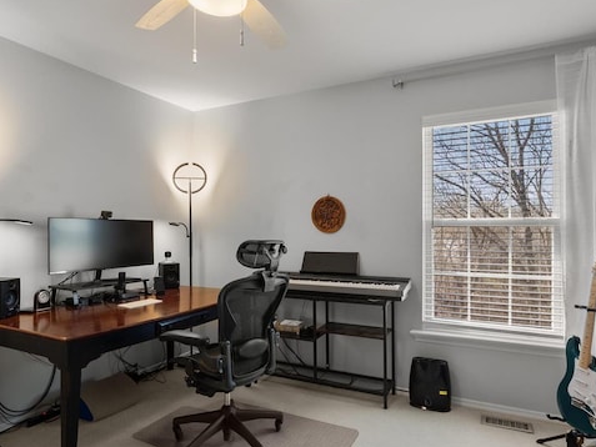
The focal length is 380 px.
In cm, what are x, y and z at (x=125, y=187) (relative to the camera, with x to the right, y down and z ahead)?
(-153, -31, 337)

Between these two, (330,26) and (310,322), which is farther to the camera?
(310,322)

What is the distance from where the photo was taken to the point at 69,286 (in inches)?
101

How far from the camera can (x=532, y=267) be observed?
8.91ft

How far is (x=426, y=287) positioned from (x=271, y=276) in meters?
1.49

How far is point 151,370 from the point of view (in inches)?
138

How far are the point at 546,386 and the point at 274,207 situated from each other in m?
2.59

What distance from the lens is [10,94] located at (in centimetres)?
261

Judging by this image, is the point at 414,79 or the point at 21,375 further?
the point at 414,79

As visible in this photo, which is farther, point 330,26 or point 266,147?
point 266,147

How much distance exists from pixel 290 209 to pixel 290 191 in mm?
166

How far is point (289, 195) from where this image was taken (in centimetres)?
361

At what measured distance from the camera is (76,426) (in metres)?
1.85

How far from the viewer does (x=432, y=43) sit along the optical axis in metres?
2.63

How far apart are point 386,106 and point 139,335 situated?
2536mm

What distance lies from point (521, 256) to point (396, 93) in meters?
1.61

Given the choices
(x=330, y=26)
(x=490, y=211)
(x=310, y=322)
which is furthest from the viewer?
(x=310, y=322)

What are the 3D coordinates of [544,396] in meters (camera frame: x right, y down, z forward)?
(1.72, 1.21, 2.59)

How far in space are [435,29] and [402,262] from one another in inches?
66.2

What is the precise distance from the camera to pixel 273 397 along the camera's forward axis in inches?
115

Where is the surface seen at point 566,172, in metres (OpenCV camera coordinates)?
(1.78, -0.33, 2.52)

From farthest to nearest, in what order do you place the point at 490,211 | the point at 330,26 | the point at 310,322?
the point at 310,322 → the point at 490,211 → the point at 330,26

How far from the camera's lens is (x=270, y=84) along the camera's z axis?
339cm
